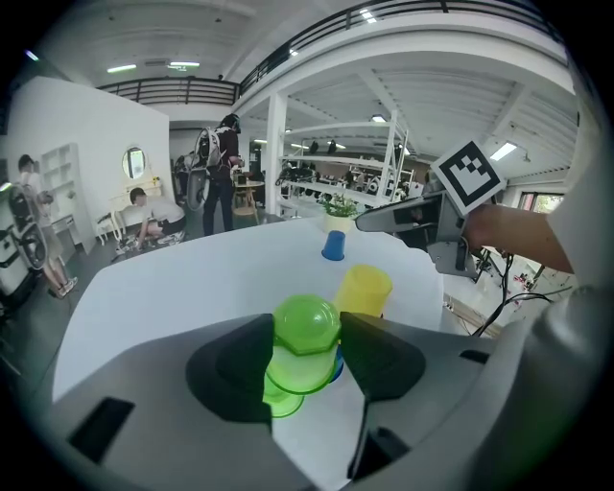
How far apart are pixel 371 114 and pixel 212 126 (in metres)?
5.015

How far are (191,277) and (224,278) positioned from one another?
0.089 metres

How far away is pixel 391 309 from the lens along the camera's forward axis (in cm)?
28.1

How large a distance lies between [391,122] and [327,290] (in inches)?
67.57

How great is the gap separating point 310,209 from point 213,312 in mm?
2506

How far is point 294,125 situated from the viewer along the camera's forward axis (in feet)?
14.585

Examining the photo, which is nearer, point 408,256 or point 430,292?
point 430,292

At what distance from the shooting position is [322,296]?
0.307 metres

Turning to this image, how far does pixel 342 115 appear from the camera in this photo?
329.4 centimetres

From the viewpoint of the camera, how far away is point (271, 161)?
253.2 cm

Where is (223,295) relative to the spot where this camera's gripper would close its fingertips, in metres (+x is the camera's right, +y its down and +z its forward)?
(-0.182, 0.064, 0.168)

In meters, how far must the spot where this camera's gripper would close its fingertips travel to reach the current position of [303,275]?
0.258

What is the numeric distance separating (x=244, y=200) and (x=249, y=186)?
172.1 cm

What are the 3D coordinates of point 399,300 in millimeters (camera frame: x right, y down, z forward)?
(231, 145, 304)

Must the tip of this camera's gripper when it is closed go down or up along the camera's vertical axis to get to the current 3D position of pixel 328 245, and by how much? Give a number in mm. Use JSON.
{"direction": "up", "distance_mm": 42}

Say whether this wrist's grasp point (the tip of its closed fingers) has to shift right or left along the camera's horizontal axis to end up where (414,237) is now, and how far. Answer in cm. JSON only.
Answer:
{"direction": "right", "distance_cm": 14.4}

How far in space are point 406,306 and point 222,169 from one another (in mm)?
1867

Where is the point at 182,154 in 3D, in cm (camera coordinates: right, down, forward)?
(-401.1, -285.7, 354.0)

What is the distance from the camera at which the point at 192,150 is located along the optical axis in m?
3.687

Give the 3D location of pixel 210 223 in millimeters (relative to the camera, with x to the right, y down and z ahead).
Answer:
(-1216, -226, 1694)

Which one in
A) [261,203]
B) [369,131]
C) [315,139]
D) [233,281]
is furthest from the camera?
[261,203]

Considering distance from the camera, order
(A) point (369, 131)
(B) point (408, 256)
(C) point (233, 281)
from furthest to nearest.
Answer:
(A) point (369, 131) > (B) point (408, 256) > (C) point (233, 281)

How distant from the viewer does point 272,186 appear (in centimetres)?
276.6

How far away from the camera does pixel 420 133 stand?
2.903m

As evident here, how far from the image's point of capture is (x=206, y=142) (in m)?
1.194

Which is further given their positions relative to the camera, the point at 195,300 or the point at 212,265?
the point at 212,265

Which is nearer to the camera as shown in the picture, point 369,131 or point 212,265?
point 212,265
